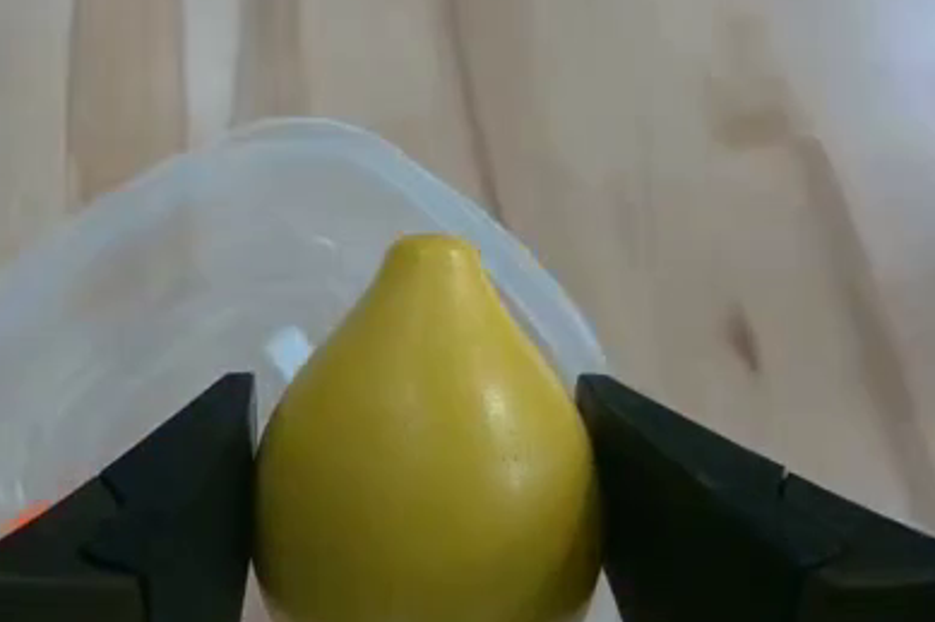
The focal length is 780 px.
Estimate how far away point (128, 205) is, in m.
0.24
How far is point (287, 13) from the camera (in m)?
0.29
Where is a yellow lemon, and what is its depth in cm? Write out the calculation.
Position in the image: (426, 558)
Endpoints: (258, 471), (592, 471)
Size in pixels = 592 - 258 = 334 px
True size ≈ 3.9 cm
Distance = focal length · true size / size in pixels = 780 · 3.9 / 334 = 9.1 cm
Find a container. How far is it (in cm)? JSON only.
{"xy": [191, 286], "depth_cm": 25.1}
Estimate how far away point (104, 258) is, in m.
0.24
